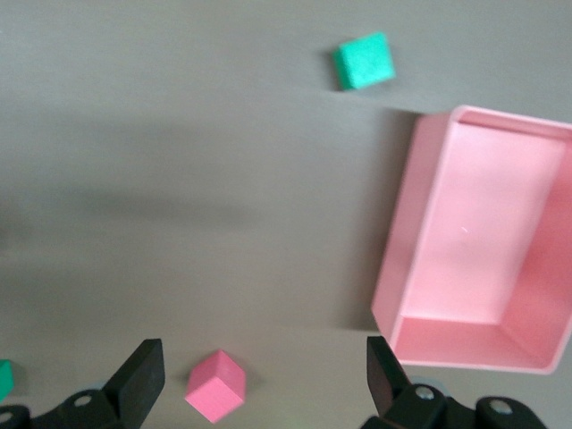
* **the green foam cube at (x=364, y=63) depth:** 38.0 cm.
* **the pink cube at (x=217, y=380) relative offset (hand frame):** Left: 8.5 cm, down: 20.6 cm, forward: 29.6 cm.
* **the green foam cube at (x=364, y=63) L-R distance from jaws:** Right: 9.7 cm.
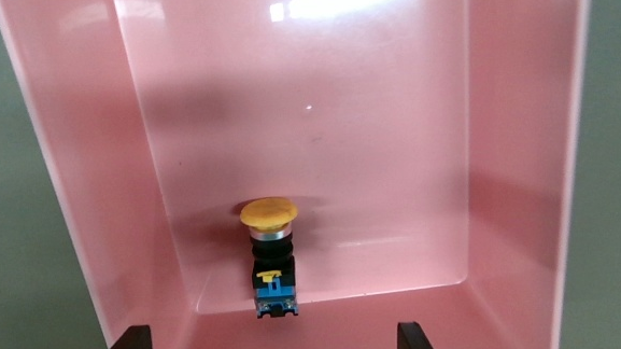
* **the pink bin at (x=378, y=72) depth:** 27.0 cm.
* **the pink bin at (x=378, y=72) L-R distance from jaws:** Right: 6.1 cm.
